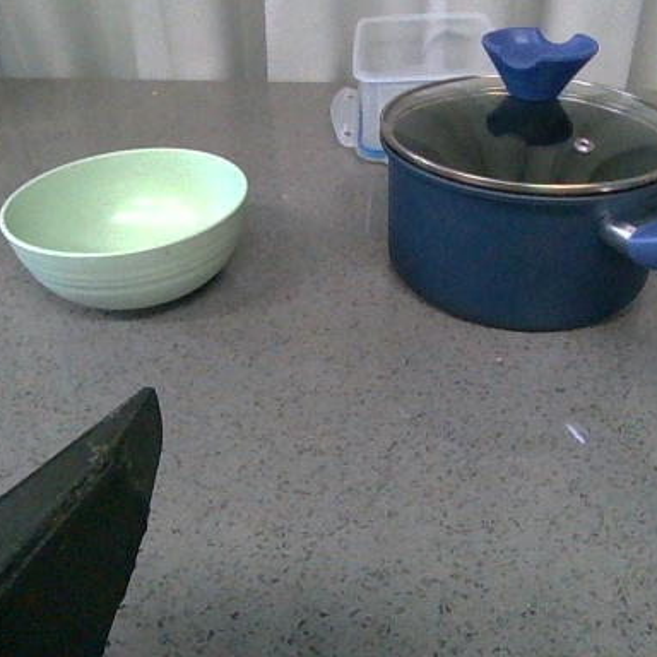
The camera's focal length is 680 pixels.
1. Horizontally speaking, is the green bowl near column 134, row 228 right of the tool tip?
no
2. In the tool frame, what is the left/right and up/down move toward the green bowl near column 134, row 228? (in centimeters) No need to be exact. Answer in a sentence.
In the gripper's own frame, pointing the fingers straight at the green bowl near column 134, row 228 calls for a shift of 16 centimeters left and 14 centimeters down.
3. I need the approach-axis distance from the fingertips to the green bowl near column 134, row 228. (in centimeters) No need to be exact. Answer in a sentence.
The axial distance from the jaws to the green bowl near column 134, row 228 is 32 centimeters.
